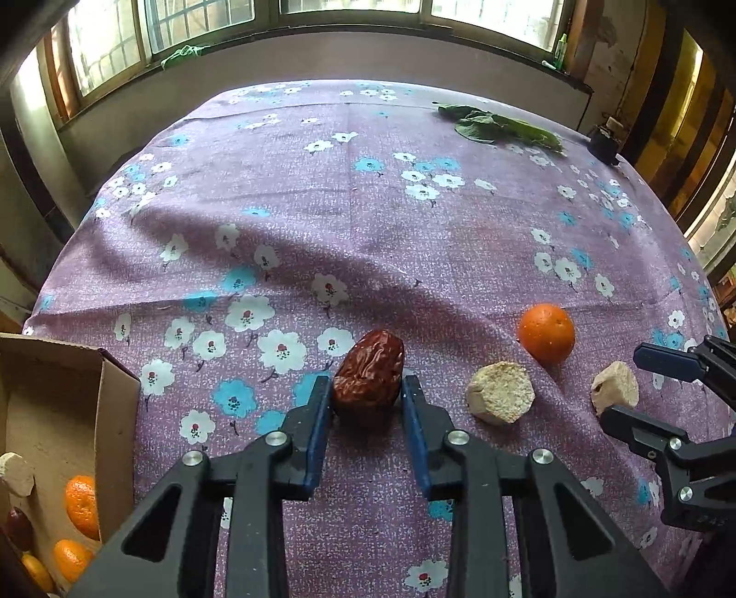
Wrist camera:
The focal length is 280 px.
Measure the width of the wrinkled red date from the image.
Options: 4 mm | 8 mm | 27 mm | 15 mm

27 mm

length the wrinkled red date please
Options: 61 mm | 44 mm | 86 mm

44 mm

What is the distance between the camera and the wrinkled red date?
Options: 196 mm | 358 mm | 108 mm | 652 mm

108 mm

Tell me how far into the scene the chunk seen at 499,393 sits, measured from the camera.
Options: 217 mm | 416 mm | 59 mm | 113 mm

113 mm

